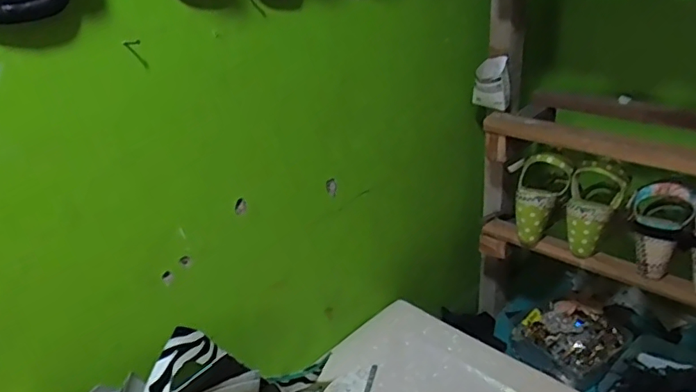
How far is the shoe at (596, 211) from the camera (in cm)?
84.2
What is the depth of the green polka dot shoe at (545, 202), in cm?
88.4
